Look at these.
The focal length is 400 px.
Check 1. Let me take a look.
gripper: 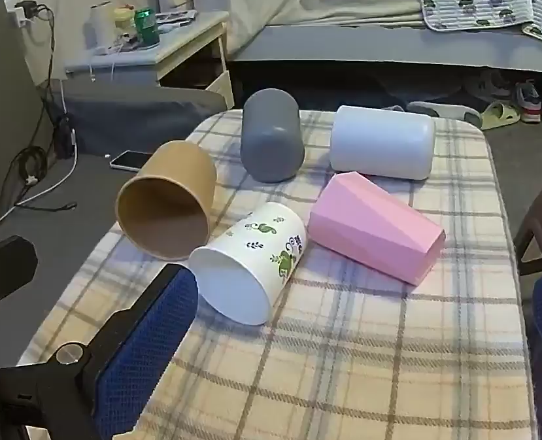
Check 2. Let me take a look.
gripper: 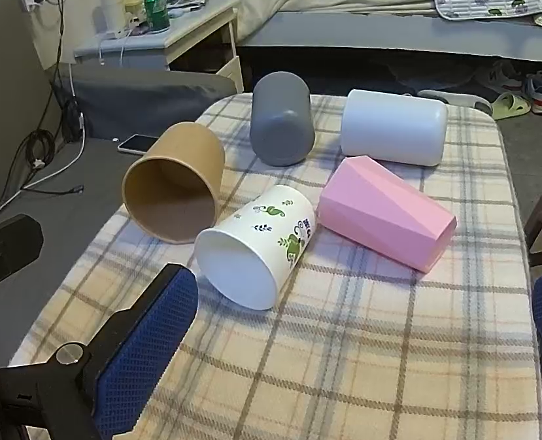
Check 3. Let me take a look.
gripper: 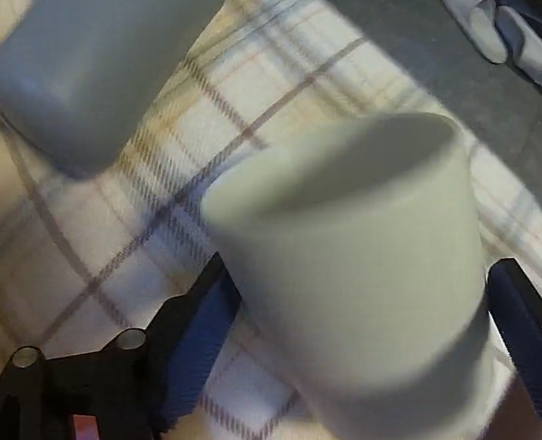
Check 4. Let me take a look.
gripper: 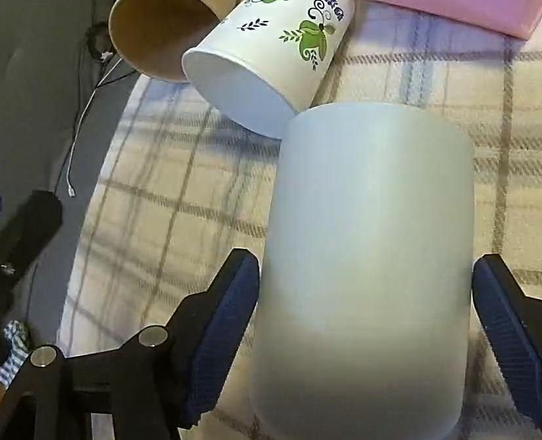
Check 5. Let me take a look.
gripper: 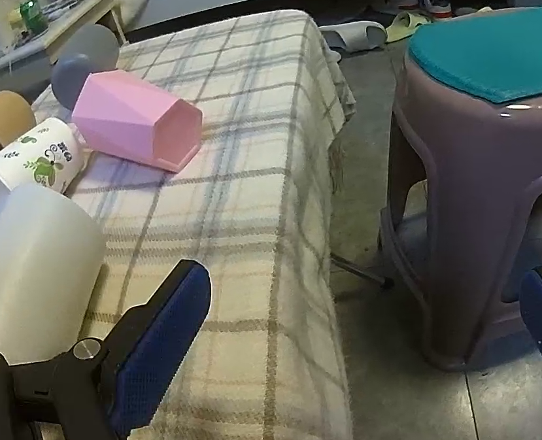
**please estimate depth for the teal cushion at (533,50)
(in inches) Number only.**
13.4

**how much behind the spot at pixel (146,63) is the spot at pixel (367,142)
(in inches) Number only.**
22.2

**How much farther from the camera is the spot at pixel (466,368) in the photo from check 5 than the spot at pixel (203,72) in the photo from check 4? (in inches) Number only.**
15.8

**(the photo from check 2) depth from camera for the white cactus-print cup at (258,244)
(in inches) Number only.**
10.6

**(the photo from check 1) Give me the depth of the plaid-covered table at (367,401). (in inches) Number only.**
9.7

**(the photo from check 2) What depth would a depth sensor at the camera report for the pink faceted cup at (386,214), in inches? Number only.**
11.3

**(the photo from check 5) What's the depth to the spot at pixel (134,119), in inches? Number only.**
10.2

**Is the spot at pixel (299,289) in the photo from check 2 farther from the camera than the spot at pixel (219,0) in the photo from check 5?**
No

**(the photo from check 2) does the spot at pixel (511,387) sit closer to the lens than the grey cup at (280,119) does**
Yes

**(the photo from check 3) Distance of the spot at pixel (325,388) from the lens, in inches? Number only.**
4.0

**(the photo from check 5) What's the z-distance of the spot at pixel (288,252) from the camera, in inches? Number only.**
8.7

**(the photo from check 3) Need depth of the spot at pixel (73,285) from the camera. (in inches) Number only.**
6.3

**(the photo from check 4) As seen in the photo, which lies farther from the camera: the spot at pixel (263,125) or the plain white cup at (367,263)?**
spot at pixel (263,125)

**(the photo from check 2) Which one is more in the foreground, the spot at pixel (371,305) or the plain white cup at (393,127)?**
spot at pixel (371,305)

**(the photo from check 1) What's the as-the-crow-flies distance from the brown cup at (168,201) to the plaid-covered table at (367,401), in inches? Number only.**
11.2

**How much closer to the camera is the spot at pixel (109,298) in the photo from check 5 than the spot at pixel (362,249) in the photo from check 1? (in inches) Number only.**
3.2

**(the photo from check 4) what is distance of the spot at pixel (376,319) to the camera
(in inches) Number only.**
3.9

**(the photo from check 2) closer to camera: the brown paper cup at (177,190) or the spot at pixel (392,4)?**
brown paper cup at (177,190)

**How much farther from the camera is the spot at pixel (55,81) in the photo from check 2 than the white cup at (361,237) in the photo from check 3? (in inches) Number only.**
33.4

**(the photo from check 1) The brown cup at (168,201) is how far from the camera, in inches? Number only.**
16.8

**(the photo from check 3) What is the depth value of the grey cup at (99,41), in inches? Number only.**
4.8

